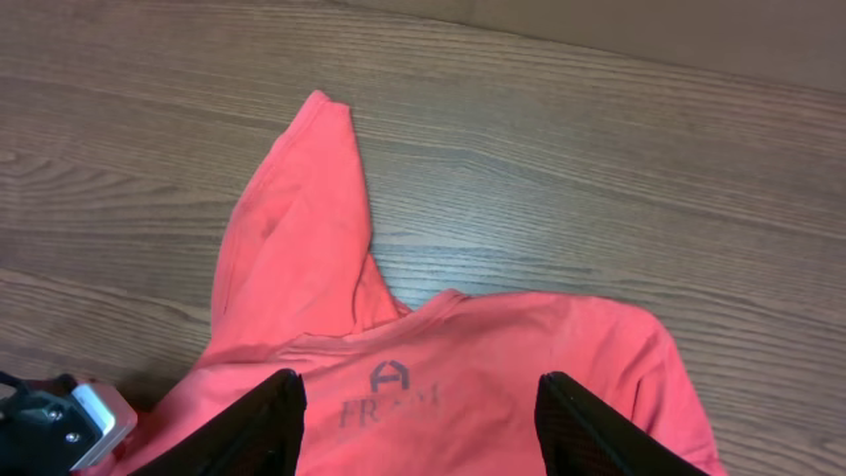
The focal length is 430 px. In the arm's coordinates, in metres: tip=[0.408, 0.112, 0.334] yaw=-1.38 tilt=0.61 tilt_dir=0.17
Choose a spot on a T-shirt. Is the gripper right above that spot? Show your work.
T-shirt: at (421, 376)
Where the gripper would land: (413, 333)
Error right in the image ~ 0.008 m
Error up in the image ~ -0.040 m
Image right, in the arm's axes = (cos(yaw), sin(yaw)) = (cos(-1.38), sin(-1.38)) = (0.190, -0.982)
Image up, in the arm's axes = (-sin(yaw), cos(yaw)) = (0.982, 0.190)
Move = error right * image right + error up * image up = 0.008 * (0.190, -0.982) + (-0.040) * (0.982, 0.190) = (-0.038, -0.015) m
New position = tip + move = (0.408, 0.112) + (-0.038, -0.015) = (0.370, 0.097) m
Length of the move = sqrt((-0.038)**2 + (-0.015)**2) = 0.041 m
Lined up (within 0.02 m)? 0.041 >= 0.02, so no
